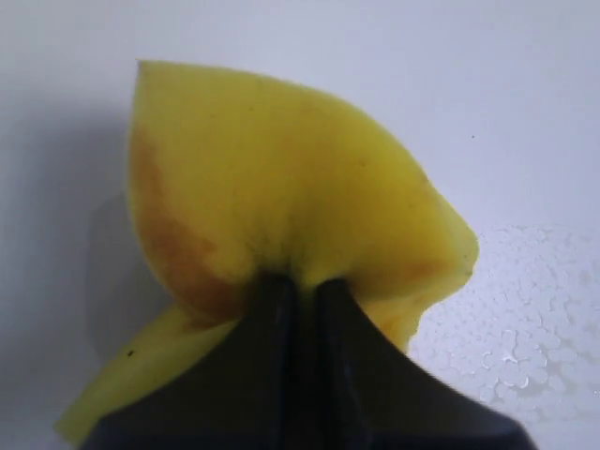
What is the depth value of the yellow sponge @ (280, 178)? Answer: 5.2 inches
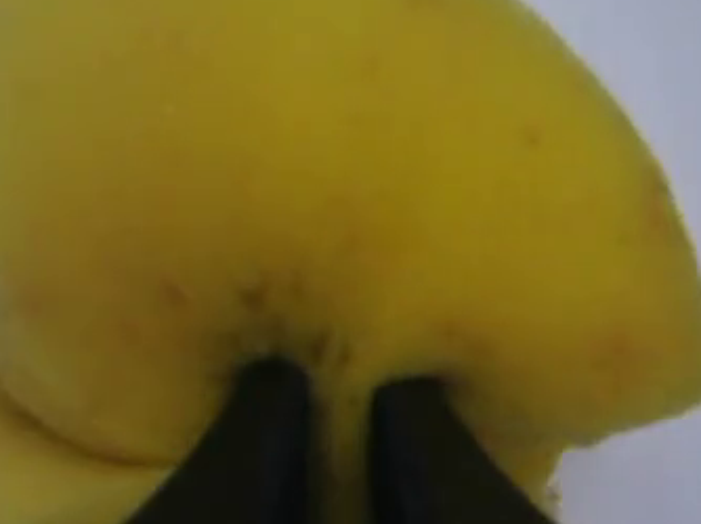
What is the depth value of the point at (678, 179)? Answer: 7.0 inches
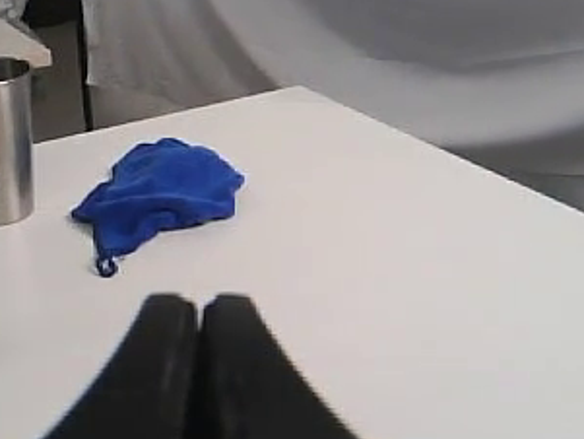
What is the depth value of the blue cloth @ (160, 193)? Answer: 34.5 inches
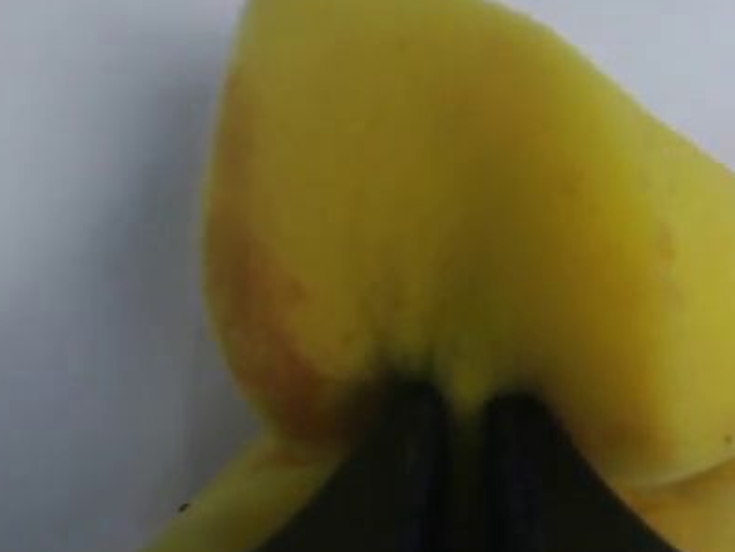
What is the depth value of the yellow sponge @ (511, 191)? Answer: 5.1 inches
